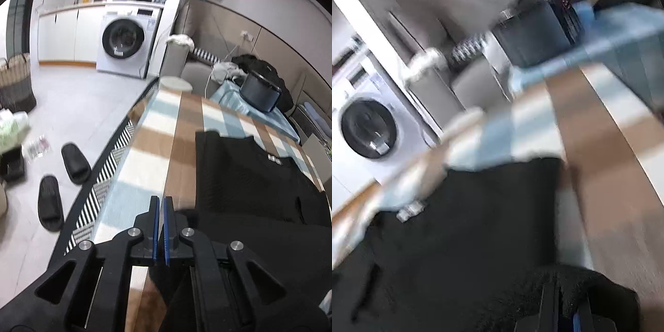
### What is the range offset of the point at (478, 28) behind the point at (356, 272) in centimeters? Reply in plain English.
Relative to the point at (356, 272), the point at (478, 28) is further back by 197.5 cm.

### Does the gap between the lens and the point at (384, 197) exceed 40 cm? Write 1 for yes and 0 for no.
1

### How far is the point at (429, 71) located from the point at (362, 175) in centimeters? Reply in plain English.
A straight line from the point at (429, 71) to the point at (362, 175) would be 123.0 cm long.

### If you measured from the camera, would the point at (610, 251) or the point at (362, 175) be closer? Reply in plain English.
The point at (610, 251) and the point at (362, 175) differ in depth, and the closer of them is the point at (610, 251).

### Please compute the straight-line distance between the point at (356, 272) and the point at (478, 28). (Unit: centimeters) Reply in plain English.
The distance separating the point at (356, 272) and the point at (478, 28) is roughly 240.8 cm.

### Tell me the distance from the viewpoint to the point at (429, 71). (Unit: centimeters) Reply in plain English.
The point at (429, 71) has a depth from the camera of 168.9 cm.

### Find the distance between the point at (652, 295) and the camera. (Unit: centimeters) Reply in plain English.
From the look of it, the point at (652, 295) is 15.6 cm from the camera.

